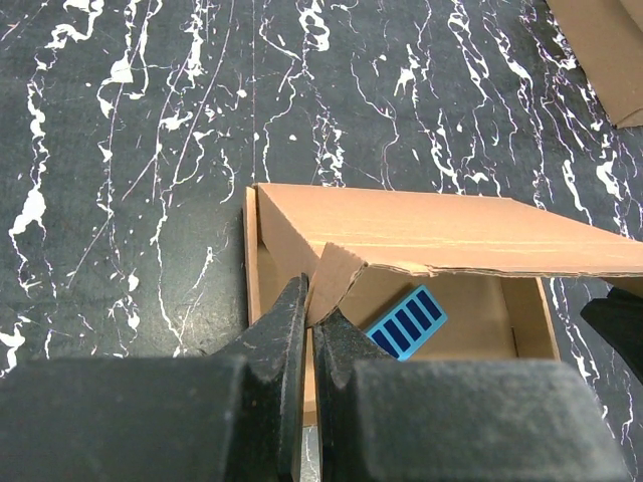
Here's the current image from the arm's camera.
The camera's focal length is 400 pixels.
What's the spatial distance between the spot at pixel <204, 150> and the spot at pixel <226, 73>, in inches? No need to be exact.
3 inches.
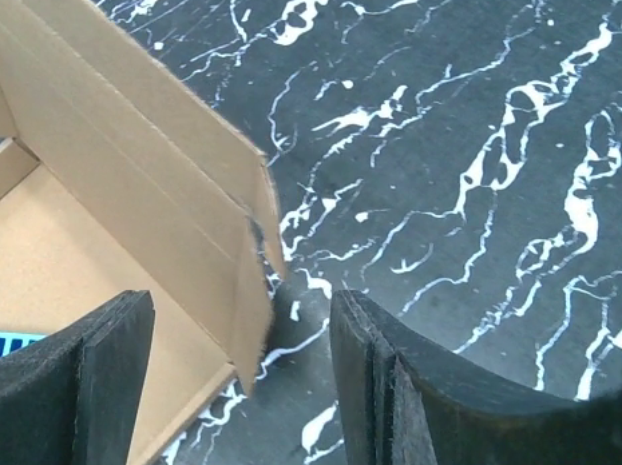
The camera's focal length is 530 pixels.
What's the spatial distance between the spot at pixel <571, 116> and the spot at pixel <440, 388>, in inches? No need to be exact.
12 inches.
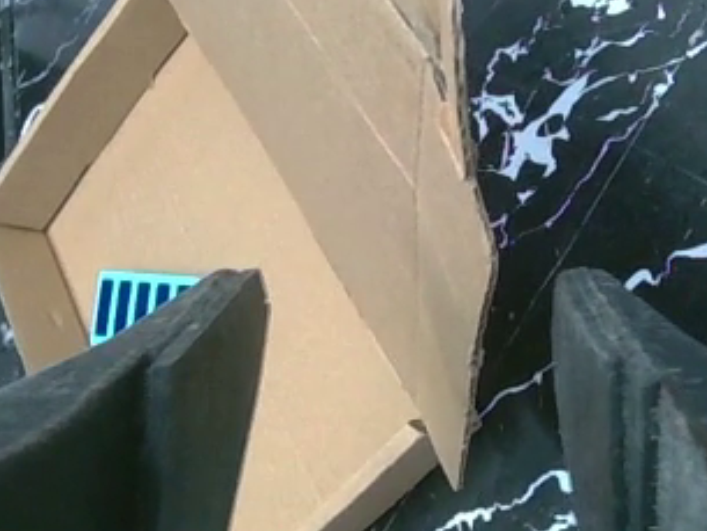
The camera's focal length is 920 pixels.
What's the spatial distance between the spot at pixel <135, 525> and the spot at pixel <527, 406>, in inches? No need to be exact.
7 inches.
